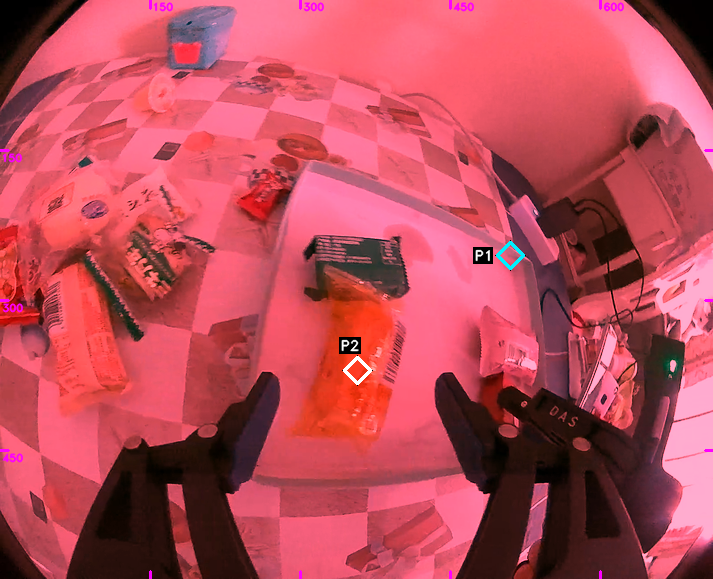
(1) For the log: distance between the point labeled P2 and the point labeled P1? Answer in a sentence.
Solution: The direct distance between the point labeled P2 and the point labeled P1 works out to 255 millimetres.
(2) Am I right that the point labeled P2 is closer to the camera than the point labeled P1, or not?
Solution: yes
